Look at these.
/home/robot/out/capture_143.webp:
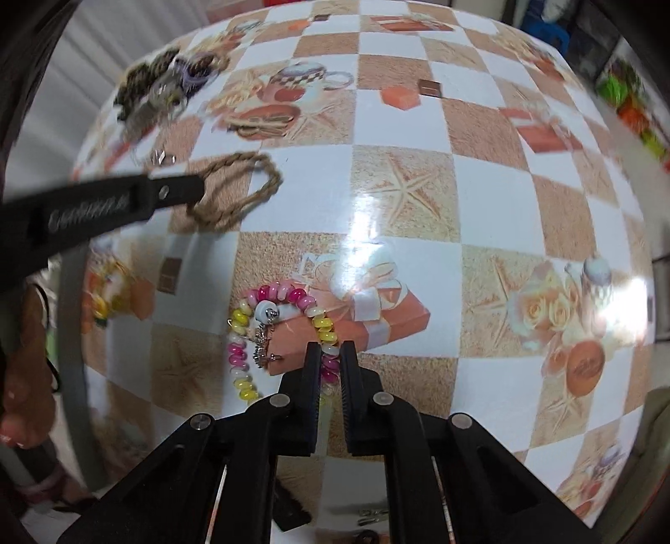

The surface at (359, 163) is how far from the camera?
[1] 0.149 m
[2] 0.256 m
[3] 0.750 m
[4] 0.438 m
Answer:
1
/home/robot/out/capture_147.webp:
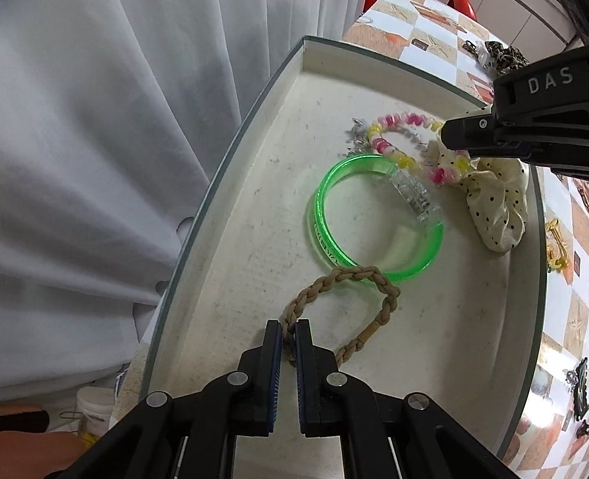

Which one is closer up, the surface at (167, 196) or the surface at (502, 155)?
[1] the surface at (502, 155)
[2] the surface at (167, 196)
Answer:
1
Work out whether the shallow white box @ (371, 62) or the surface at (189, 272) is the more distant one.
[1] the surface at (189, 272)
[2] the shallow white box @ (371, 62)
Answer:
2
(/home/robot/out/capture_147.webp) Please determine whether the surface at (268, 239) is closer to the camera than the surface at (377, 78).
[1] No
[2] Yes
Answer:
2
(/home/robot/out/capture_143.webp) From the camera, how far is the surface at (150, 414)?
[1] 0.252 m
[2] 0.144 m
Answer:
2
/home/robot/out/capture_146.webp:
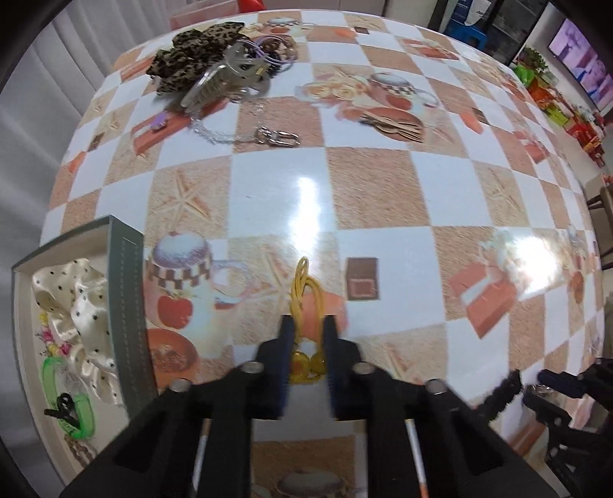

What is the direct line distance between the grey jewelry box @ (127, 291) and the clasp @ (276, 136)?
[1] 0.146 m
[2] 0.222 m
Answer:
1
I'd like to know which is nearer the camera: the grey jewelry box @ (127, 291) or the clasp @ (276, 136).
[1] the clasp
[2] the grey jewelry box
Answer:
2
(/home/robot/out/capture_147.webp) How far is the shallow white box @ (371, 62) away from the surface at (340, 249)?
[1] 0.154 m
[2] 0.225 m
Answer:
1
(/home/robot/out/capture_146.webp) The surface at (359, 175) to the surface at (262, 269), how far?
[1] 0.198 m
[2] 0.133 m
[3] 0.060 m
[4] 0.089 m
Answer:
4
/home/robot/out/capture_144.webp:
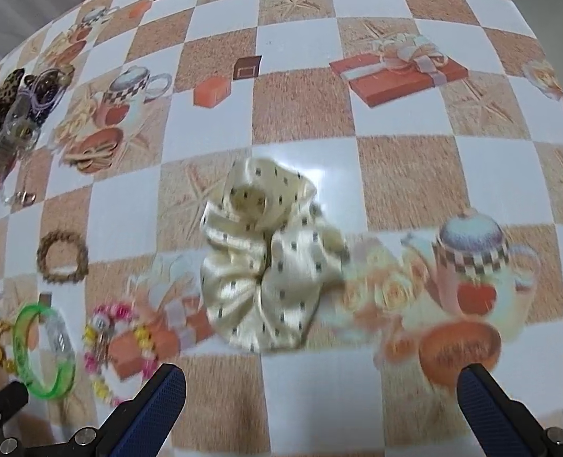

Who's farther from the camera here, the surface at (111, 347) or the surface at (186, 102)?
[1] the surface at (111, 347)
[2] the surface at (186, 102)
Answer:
2
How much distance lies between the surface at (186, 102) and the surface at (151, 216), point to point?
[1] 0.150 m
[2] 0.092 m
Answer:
2
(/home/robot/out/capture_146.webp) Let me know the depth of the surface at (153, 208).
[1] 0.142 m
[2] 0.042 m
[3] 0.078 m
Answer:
1
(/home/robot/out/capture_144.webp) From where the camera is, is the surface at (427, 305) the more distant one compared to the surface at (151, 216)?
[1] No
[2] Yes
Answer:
1
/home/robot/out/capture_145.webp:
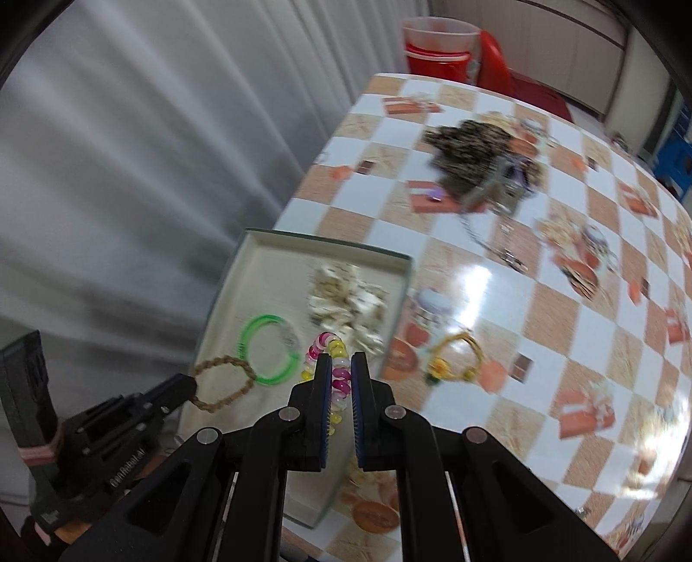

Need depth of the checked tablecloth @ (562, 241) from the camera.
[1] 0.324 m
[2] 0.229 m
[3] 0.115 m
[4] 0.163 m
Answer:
2
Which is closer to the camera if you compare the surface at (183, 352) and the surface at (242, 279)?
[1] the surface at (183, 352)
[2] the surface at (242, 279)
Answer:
2
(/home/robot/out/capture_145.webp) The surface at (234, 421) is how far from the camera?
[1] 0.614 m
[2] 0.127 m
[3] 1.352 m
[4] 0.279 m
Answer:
4
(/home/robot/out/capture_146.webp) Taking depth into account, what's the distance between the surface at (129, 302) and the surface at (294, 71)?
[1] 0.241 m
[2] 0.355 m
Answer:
1
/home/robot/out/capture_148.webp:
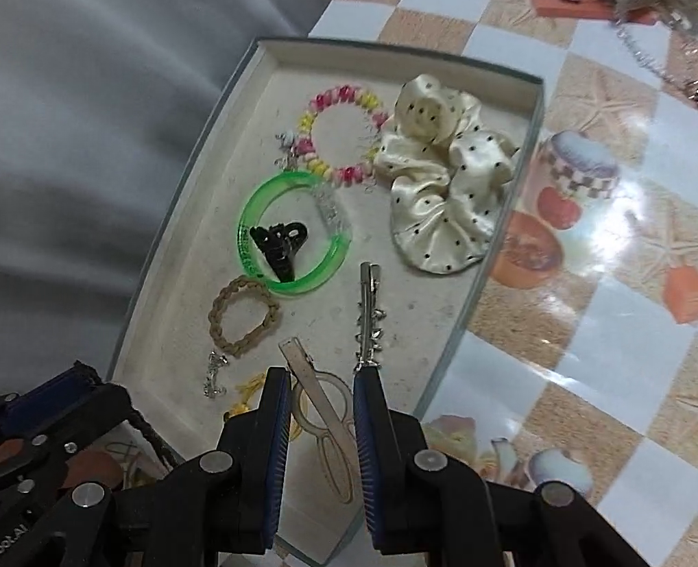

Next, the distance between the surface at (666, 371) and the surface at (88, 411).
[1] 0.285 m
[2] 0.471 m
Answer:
1
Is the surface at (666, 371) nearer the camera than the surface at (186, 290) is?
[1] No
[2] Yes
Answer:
2
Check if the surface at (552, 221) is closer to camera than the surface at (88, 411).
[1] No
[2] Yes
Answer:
1
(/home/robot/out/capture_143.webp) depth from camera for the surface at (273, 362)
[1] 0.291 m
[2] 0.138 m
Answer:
2
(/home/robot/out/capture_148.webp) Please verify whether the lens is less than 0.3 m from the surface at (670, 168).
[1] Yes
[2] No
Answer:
1
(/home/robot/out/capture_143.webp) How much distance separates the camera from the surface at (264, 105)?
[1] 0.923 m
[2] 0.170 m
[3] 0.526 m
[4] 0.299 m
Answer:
2
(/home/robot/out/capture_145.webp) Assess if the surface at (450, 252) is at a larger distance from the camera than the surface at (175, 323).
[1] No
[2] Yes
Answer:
1
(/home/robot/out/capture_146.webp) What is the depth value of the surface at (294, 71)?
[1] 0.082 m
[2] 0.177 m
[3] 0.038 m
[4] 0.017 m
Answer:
2
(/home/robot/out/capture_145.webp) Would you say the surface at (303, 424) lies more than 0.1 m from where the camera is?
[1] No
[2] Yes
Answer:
1
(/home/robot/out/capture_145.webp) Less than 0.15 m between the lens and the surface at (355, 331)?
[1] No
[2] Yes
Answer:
1
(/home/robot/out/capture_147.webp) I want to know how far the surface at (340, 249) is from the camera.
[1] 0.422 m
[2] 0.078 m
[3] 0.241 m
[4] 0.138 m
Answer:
4
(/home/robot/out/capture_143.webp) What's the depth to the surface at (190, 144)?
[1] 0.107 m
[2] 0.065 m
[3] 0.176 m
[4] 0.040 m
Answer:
3
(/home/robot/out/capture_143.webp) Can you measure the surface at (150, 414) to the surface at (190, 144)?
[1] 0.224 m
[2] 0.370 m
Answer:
1
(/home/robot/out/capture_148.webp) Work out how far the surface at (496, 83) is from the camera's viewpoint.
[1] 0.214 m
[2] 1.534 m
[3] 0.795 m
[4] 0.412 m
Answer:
1
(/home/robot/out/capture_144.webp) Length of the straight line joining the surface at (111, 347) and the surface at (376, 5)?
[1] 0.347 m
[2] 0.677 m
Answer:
1
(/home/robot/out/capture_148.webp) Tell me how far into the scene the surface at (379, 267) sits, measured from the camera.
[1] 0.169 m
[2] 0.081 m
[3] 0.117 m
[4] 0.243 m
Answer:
4
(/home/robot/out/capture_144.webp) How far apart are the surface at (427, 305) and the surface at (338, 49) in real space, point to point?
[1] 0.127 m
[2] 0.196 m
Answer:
2
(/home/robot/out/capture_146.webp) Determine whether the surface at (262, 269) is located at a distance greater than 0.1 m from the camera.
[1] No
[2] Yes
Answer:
2
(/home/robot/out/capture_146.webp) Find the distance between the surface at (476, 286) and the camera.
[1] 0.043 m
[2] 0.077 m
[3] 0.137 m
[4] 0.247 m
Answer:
3
